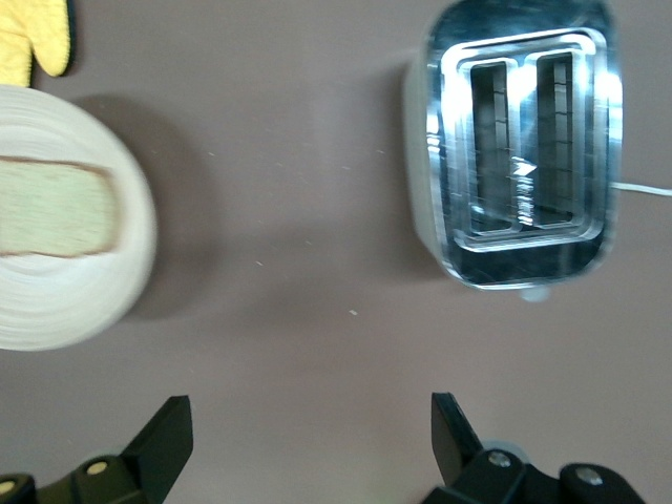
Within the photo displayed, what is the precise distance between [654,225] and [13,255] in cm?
82.1

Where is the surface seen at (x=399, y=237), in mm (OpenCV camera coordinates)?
(79, -21, 531)

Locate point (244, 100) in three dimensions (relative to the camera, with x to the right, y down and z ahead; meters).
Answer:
(-0.117, -0.191, 0.503)

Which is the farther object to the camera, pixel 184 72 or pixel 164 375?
pixel 164 375

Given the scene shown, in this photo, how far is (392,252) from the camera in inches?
21.10

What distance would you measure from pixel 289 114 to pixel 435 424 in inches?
17.34

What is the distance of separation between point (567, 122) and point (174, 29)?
44.9cm

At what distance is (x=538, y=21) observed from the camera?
1.019 ft

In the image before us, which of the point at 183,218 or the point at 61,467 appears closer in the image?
the point at 183,218

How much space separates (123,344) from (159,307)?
83 mm

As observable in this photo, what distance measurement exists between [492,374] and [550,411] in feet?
0.338

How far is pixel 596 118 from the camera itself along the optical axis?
1.063 feet

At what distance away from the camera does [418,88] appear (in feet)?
1.212

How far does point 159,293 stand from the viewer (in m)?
0.563

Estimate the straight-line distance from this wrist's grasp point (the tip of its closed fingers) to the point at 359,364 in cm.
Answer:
42.2

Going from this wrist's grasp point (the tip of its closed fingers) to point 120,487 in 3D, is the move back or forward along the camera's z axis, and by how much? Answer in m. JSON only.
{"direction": "back", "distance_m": 0.070}

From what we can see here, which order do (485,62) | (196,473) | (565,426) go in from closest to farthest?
(485,62) → (565,426) → (196,473)

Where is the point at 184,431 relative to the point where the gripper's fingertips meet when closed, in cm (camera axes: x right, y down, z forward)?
(-4.4, 0.3, -2.0)

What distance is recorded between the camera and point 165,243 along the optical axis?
1.796 feet

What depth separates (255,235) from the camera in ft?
1.768

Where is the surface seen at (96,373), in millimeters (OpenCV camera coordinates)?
(-358, 177, 594)

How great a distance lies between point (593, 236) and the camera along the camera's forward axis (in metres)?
0.344

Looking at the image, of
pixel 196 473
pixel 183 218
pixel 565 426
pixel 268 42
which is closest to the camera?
pixel 268 42

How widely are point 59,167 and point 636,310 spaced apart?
29.90 inches

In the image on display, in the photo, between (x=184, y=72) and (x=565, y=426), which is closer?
(x=184, y=72)

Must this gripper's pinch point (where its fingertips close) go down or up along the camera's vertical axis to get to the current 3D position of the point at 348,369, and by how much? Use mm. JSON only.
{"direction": "down", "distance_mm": 104}

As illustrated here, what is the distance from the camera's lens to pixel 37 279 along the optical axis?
1.721ft
